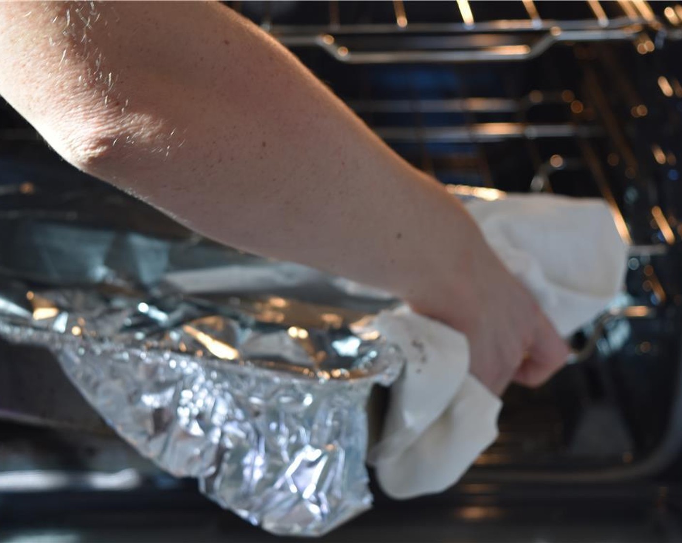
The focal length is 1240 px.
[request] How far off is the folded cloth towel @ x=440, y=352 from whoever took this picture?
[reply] Around 89.8 centimetres.
